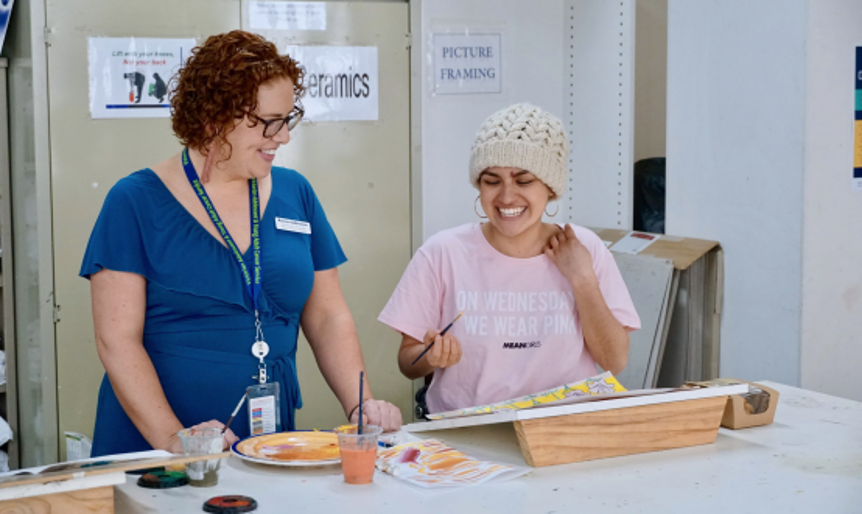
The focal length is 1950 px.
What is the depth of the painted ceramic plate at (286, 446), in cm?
338.0
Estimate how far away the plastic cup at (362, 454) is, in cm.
325.4
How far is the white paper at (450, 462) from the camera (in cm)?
331.8
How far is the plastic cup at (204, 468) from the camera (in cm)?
323.4
